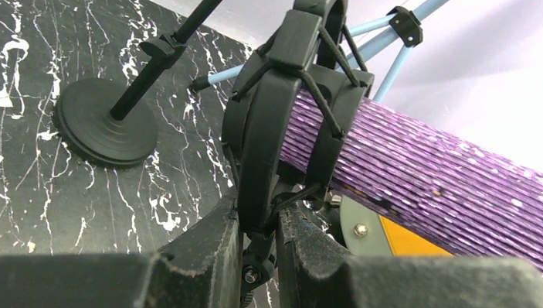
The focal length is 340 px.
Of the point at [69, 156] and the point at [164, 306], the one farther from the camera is the point at [69, 156].
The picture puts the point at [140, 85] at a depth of 13 inches.
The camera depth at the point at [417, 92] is 30 inches.
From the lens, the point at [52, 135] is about 13 inches away.
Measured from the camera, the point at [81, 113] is 13 inches away.
